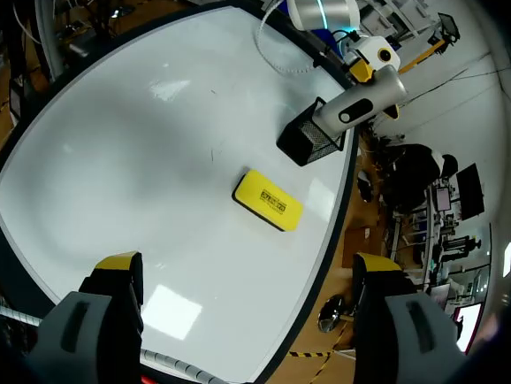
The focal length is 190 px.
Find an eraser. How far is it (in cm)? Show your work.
Location: (267, 200)
Edge pixels: (259, 217), (279, 187)
Span in pixels = √((279 − 259)² + (217 − 187)²) = 36 px
Actual span ≈ 5.5 cm
Depth = focal length × actual span ÷ span in pixels = 190 × 5.5 ÷ 36 = 29.0 cm
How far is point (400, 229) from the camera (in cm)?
171.9
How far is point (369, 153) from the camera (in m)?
2.054
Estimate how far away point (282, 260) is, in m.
0.277
